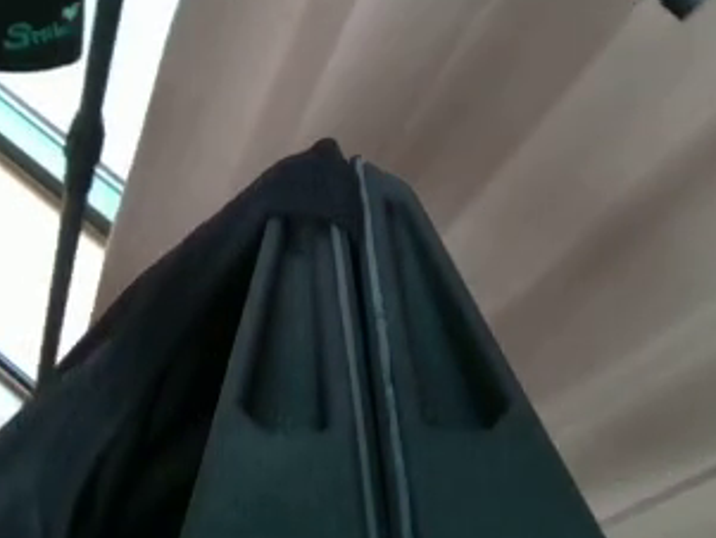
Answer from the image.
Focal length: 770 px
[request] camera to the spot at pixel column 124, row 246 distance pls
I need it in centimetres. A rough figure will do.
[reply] 113 cm.
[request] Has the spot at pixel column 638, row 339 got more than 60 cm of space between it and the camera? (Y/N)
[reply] Y.
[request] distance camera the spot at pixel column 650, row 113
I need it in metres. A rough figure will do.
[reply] 0.65 m.
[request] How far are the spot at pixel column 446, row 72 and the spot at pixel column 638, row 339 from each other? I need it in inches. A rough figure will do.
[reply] 12 in.
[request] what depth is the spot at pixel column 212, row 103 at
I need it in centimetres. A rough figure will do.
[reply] 89 cm.
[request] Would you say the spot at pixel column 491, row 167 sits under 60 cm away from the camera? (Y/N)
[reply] N.
